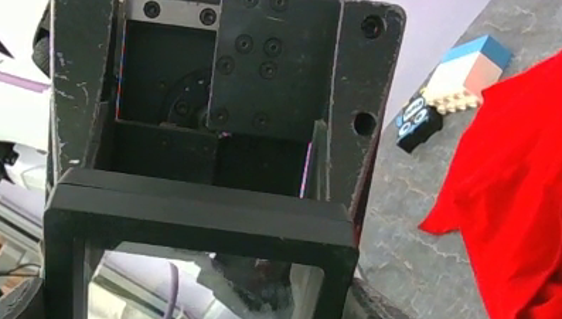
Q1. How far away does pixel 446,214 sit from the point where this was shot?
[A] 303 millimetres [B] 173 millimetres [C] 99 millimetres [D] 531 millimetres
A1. [D] 531 millimetres

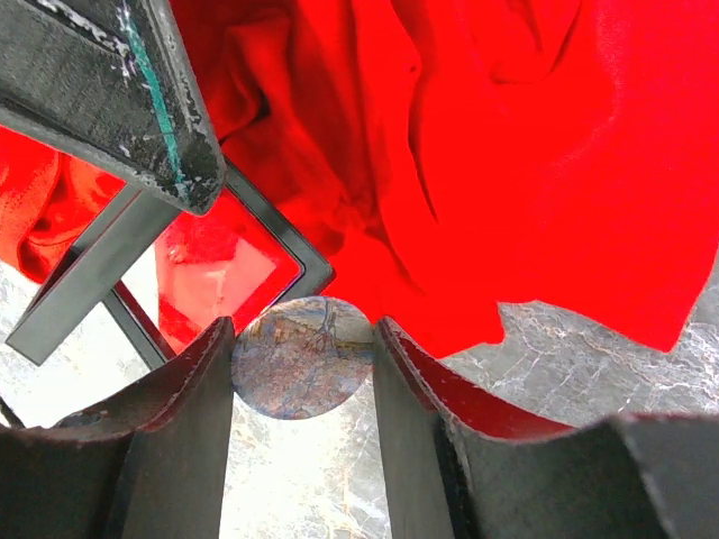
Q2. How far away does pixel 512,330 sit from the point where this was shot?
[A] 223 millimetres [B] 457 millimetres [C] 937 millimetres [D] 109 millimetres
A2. [A] 223 millimetres

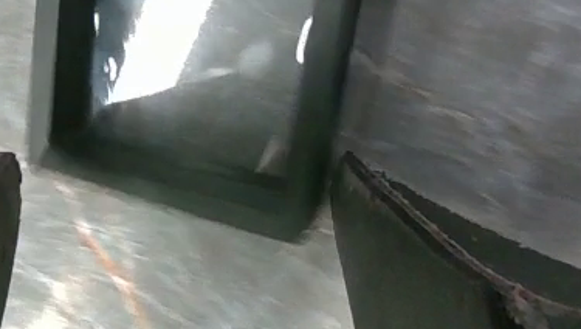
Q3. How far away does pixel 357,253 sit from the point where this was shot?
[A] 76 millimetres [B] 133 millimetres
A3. [B] 133 millimetres

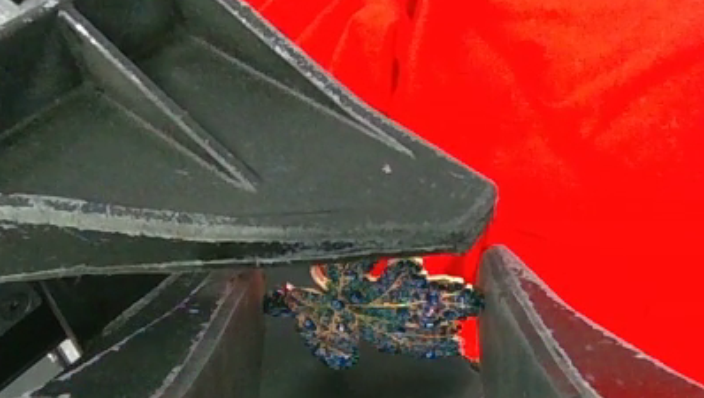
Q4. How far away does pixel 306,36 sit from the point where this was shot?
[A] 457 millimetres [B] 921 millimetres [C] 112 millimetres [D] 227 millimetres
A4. [A] 457 millimetres

